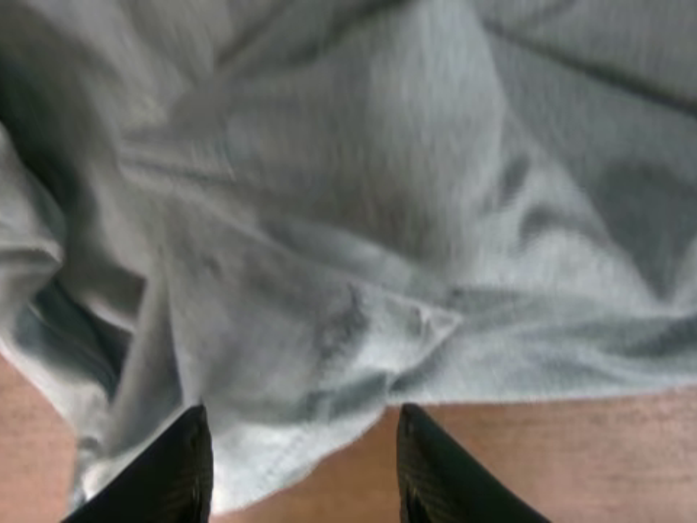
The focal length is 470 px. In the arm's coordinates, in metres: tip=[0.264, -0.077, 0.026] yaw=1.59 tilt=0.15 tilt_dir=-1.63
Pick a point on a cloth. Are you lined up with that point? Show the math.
Cloth: pixel (324, 209)
Where the gripper would land: (316, 367)
Error right in the picture ~ 0.000 m
Error up in the picture ~ 0.037 m
Picture right, in the arm's axes = (cos(yaw), sin(yaw)) = (cos(1.59), sin(1.59)) = (-0.019, 1.000)
Picture up, in the arm's axes = (-sin(yaw), cos(yaw)) = (-1.000, -0.019)
Move = error right * picture right + error up * picture up = 0.000 * (-0.019, 1.000) + 0.037 * (-1.000, -0.019) = (-0.037, -0.001) m
Goal = tip + move = (0.264, -0.077) + (-0.037, -0.001) = (0.227, -0.078) m
Length of the move = sqrt((-0.037)**2 + (-0.001)**2) = 0.037 m
Lined up (within 0.02 m)? 0.037 >= 0.02, so no
